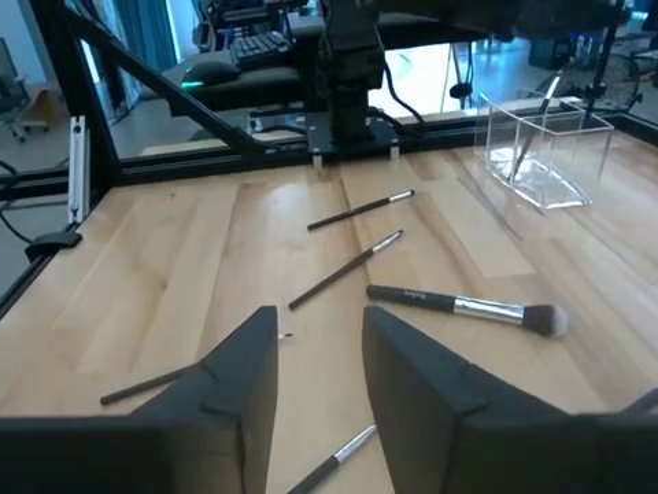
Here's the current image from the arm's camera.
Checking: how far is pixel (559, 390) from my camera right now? I'd say 285mm.
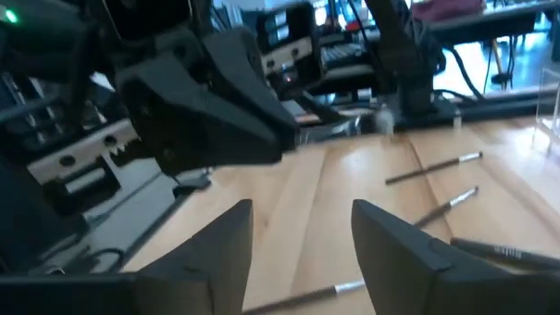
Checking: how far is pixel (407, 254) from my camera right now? I'd say 70mm.
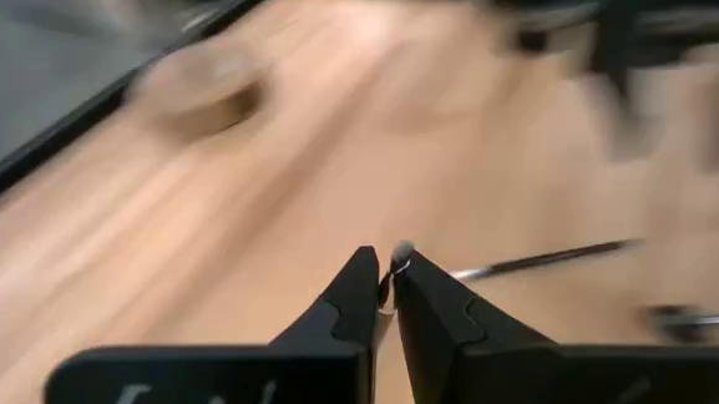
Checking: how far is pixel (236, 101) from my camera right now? I'd say 394mm.
